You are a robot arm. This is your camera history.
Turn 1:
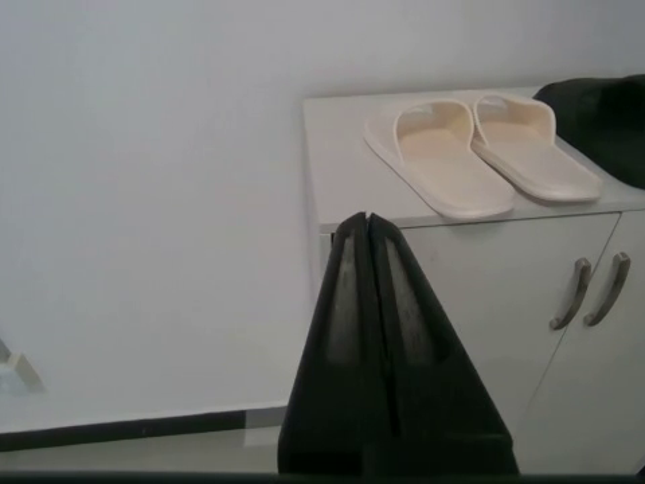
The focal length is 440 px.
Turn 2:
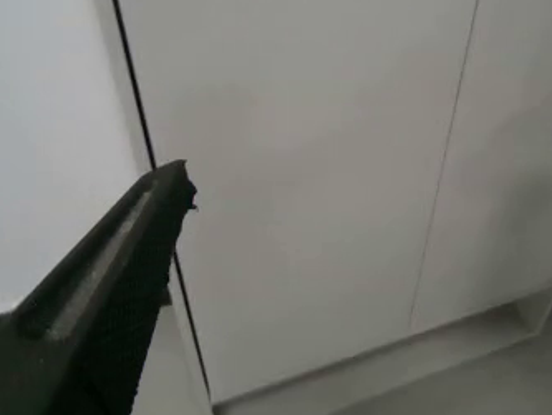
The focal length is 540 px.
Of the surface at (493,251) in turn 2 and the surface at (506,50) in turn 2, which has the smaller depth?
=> The surface at (506,50) in turn 2 is in front.
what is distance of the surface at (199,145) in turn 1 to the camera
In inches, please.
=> I'd say 21.0 inches.
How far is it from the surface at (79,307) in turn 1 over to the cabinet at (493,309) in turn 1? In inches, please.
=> ~22.8 inches
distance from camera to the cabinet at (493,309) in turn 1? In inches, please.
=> Close to 15.0 inches.
